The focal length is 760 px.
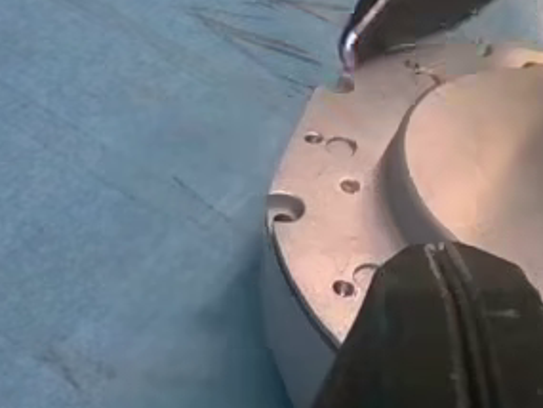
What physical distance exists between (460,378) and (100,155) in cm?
11.6

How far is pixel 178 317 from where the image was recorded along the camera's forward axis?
0.467 feet

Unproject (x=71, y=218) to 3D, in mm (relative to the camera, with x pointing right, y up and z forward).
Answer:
(-39, -3, 156)

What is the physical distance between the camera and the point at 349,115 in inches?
5.41

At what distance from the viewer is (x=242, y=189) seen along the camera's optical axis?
16.4 cm

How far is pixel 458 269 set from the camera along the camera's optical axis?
88 mm

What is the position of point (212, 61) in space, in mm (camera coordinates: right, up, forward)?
(-14, 35, 190)

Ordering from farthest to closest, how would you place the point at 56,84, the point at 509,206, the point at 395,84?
1. the point at 56,84
2. the point at 395,84
3. the point at 509,206

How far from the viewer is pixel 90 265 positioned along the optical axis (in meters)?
0.148

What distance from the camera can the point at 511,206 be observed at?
115mm

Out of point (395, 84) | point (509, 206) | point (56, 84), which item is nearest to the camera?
point (509, 206)

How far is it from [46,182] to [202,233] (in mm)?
34

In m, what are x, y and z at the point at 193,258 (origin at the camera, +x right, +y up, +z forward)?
(-0.015, -0.011, 0.151)

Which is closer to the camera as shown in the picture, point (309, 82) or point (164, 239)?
point (164, 239)

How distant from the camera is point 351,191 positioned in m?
0.126

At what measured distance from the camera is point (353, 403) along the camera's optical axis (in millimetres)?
66

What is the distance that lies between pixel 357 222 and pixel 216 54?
87 millimetres

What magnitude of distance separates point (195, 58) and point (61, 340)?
82mm

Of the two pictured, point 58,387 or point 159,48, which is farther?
point 159,48

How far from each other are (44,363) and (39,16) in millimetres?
97

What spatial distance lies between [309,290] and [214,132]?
0.072 meters

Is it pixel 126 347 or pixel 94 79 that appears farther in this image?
pixel 94 79

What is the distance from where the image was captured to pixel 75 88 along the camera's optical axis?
18.0 cm
